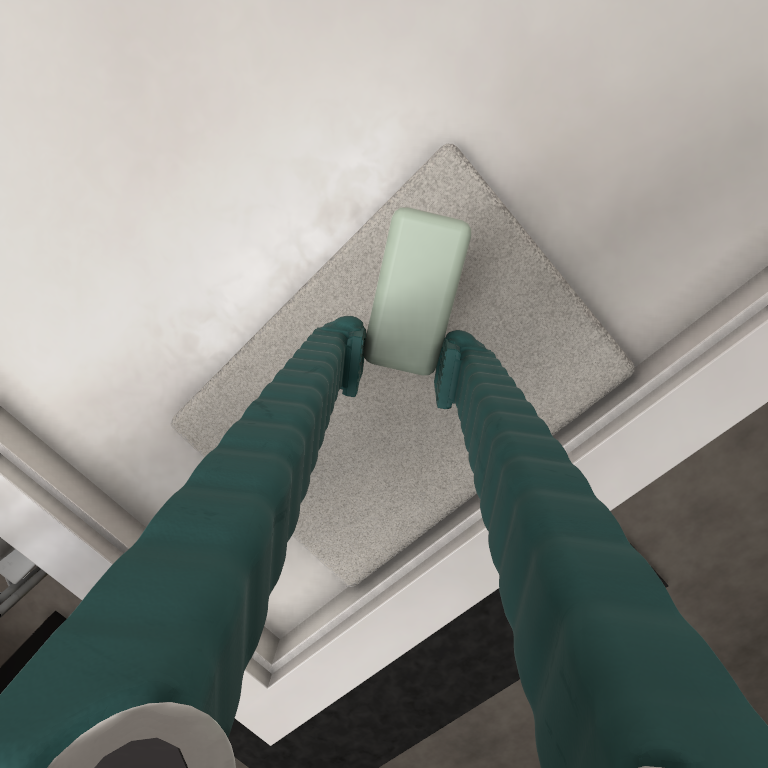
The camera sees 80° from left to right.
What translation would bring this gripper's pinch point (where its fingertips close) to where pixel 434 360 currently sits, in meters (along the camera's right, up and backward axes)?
(0.021, 0.000, 0.011)

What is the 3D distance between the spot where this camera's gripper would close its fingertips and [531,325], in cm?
20.9

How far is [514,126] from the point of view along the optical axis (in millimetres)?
424

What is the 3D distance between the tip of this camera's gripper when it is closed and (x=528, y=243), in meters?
0.22

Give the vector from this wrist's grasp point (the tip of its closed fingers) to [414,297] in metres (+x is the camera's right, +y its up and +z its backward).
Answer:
(0.008, 0.038, 0.023)

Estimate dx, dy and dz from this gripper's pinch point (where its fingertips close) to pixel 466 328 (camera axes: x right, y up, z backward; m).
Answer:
(0.072, 0.041, -0.156)

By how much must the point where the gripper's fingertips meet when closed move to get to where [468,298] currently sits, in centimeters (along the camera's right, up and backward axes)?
(7.3, 6.9, -14.7)

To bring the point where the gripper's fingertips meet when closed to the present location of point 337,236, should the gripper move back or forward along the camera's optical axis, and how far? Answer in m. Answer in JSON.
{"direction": "forward", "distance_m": 0.157}

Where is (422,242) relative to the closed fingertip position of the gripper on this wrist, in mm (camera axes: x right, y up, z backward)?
(12, 69, 32)

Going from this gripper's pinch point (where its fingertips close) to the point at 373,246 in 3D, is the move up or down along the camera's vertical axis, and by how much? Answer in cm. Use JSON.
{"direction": "up", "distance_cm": 11.8}

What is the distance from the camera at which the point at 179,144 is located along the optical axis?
441mm

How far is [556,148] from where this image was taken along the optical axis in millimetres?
428

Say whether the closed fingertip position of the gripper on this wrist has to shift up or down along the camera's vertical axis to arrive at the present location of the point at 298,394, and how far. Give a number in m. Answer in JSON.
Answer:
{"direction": "down", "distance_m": 0.019}

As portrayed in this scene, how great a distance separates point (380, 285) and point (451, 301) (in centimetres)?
4.5

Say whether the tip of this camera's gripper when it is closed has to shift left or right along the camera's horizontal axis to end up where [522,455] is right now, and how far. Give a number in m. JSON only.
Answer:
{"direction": "right", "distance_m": 0.031}

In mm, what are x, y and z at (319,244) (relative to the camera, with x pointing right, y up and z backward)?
(-66, 142, -462)

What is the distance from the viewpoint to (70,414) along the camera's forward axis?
20.80 inches

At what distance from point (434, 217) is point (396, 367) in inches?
3.71

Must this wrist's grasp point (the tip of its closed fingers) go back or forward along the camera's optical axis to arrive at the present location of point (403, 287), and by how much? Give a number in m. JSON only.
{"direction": "back", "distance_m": 0.024}

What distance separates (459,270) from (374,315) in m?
0.06
